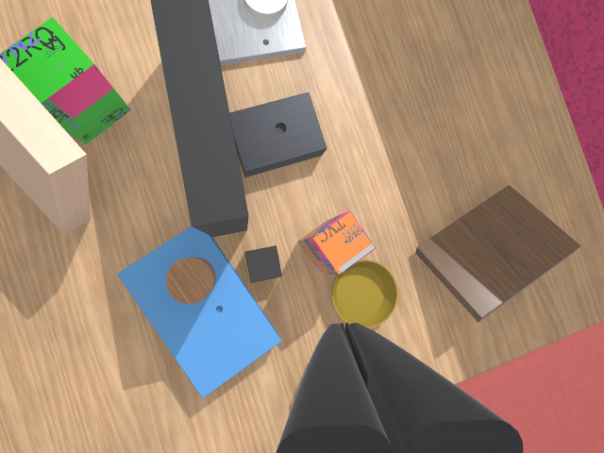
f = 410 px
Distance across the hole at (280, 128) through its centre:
1 cm
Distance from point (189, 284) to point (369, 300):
16 cm
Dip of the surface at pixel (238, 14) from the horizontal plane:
0 deg
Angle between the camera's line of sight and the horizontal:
81 deg
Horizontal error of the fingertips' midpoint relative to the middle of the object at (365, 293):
7 cm
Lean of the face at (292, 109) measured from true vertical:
90 deg
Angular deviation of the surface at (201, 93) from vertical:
90 deg
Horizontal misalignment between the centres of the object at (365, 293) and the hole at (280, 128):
16 cm
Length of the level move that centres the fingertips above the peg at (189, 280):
7 cm
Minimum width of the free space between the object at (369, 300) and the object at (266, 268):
5 cm
